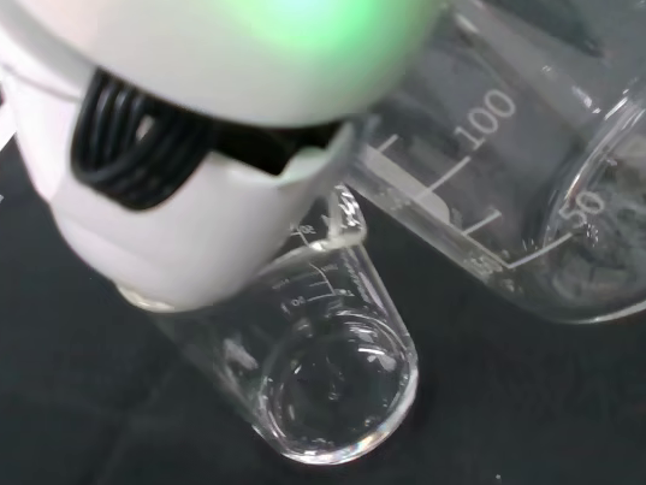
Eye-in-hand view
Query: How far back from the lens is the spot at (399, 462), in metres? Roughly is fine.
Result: 0.24 metres
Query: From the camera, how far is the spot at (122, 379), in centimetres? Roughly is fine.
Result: 31 centimetres
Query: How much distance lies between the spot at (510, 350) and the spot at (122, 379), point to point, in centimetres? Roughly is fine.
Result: 16 centimetres
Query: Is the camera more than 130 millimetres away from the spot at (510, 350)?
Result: Yes
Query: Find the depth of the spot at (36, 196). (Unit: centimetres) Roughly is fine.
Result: 44 centimetres
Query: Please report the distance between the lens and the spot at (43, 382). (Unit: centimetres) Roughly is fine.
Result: 33 centimetres
